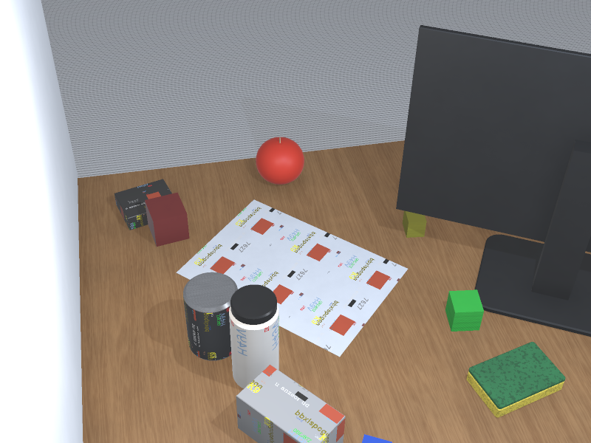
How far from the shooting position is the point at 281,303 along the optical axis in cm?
125.1

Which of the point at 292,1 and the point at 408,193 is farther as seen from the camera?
the point at 292,1

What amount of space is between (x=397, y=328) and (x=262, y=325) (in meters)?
0.262

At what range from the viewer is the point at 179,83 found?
9.130 ft

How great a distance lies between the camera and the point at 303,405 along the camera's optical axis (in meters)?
1.030

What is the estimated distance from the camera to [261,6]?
3.187m

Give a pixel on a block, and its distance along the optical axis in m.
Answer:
(464, 310), 1.190 m

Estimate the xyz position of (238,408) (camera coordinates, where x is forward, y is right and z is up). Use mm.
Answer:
(1054, -72, -238)

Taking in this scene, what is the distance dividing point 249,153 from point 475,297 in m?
1.397

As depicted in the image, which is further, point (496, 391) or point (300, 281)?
point (300, 281)

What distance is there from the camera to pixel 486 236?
1.365 m

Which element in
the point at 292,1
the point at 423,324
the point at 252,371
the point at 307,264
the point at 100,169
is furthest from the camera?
the point at 292,1

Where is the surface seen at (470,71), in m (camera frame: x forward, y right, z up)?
(1.083, 0.229, 0.196)

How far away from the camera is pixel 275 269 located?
1302 mm

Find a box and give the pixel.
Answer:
(136, 201)

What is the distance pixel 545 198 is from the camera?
1176 mm

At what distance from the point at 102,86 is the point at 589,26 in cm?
179.9

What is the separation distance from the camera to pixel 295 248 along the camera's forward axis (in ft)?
4.390

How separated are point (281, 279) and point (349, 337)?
0.152m
